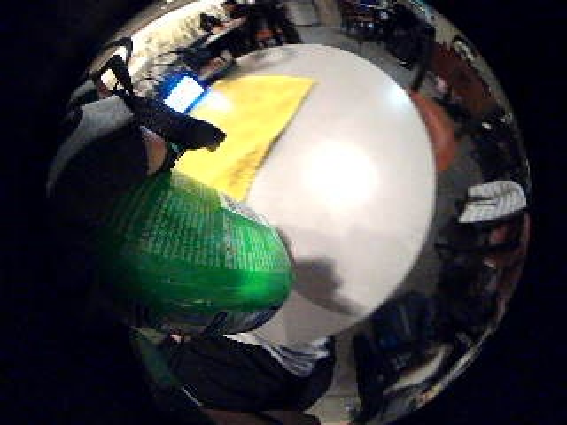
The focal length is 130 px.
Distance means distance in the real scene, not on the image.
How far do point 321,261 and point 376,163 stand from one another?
142 mm

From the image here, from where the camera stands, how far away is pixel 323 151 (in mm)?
169

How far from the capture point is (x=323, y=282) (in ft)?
0.488

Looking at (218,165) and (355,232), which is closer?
(355,232)

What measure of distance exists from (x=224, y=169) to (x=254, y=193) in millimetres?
67

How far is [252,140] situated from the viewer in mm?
193

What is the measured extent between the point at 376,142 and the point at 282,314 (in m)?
0.276

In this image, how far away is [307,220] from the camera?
6.47 inches

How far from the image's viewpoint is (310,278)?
6.06 inches

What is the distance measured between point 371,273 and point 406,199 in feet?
0.336

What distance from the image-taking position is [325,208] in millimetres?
160

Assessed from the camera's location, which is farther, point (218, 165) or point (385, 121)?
point (218, 165)

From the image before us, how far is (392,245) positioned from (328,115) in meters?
0.198

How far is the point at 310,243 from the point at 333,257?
0.033 m

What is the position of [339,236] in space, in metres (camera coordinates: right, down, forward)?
(0.061, 0.038, 0.151)

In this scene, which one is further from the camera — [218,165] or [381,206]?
[218,165]

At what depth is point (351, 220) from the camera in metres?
0.149

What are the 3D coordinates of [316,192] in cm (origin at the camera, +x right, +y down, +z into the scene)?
(3.6, -1.6, 16.5)

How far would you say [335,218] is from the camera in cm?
15.5

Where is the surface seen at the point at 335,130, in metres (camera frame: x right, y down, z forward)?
(0.068, -0.106, 0.168)

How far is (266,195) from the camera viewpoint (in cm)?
18.5
